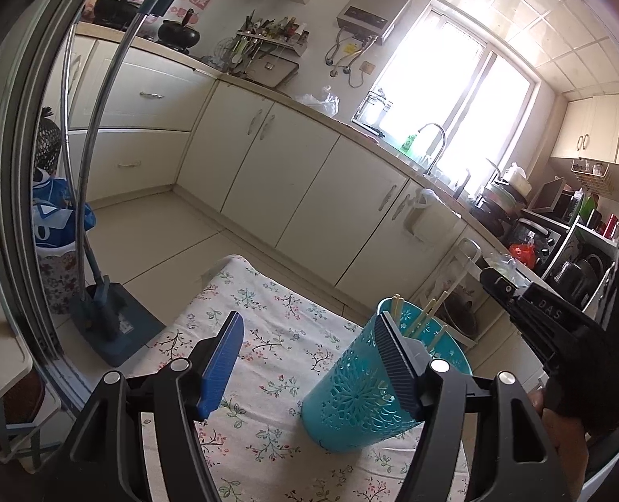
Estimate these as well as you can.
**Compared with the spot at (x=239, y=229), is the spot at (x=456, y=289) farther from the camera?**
No.

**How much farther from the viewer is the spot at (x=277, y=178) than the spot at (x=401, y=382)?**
About 1112 millimeters.

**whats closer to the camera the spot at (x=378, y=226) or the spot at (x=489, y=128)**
The spot at (x=378, y=226).

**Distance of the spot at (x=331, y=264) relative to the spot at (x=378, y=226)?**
About 311 millimeters.

